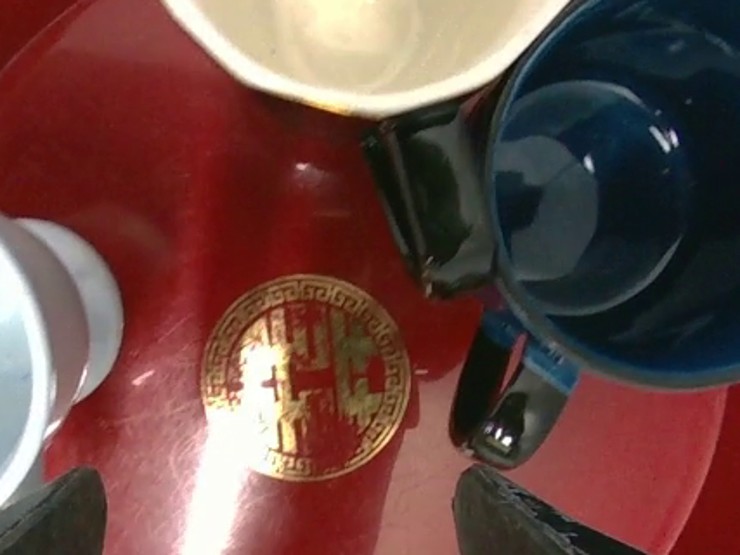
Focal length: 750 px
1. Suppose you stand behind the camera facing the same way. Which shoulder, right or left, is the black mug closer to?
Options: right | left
right
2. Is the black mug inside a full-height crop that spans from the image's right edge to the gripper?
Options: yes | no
yes
